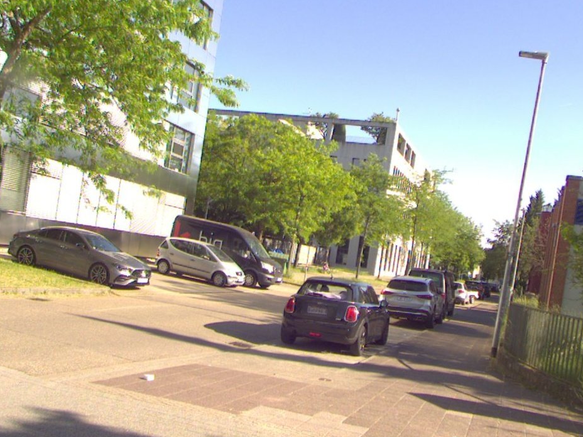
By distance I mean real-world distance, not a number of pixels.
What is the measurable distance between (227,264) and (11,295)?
40.1 feet

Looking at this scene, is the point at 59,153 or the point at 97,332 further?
the point at 59,153

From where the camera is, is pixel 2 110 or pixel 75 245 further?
pixel 75 245

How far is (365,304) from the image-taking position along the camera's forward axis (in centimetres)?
1251

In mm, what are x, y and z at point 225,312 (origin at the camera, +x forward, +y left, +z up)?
(16385, 1767, -2417)

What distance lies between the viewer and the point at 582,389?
9.44 metres

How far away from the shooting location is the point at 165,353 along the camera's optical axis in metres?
9.47

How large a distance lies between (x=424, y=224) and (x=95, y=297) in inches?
2511

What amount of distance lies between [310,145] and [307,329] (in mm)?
23142

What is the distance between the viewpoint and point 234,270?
25008 millimetres

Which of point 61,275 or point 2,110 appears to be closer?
point 2,110

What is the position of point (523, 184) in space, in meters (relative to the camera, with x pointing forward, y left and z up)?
(14.77, -5.47, 0.76)

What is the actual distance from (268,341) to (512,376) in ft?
16.0

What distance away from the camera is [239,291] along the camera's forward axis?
24580mm

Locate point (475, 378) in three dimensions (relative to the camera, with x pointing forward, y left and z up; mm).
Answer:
(10627, -3208, -2689)

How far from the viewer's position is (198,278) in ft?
82.4

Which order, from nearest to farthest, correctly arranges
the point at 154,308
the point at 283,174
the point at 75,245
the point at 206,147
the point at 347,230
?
the point at 154,308
the point at 75,245
the point at 283,174
the point at 206,147
the point at 347,230

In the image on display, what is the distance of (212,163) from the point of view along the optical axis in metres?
48.3

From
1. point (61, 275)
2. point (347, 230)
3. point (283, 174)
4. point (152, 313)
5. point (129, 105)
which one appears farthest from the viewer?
point (347, 230)

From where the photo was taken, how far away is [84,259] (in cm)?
1809

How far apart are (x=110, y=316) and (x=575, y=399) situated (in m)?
8.69

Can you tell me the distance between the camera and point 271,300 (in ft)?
72.7

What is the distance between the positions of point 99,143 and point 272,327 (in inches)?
303
